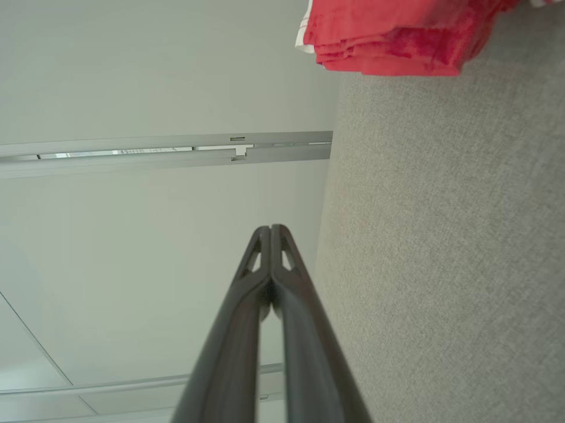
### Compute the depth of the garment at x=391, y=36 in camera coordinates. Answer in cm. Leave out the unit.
11.2

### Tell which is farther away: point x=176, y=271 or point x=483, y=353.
point x=176, y=271

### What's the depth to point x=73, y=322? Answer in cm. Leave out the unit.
68.3

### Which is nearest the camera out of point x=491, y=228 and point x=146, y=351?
point x=491, y=228

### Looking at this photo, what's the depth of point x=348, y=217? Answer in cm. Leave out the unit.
32.1

